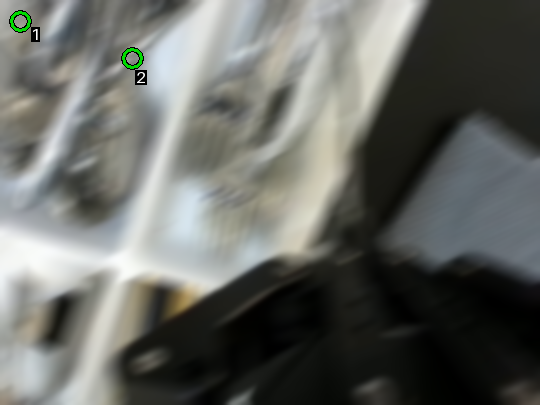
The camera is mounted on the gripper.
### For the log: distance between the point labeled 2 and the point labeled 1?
Approximately 5.4 centimeters

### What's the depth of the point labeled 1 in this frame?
Approximately 20.7 centimeters

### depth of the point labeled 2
Approximately 23.3 centimeters

